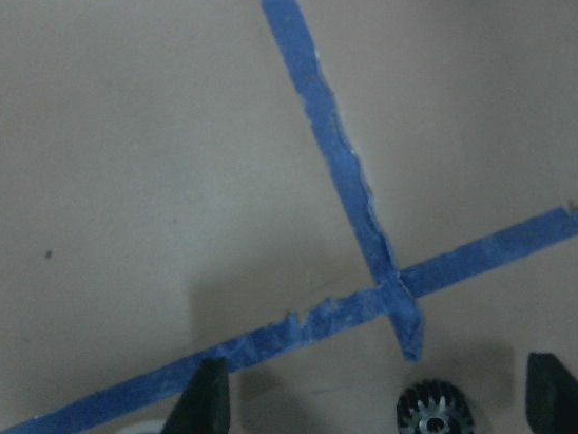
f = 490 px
Is the bearing gear at column 434, row 416 to your left, gripper-wise? Write 1 for yes and 0 for no.
0
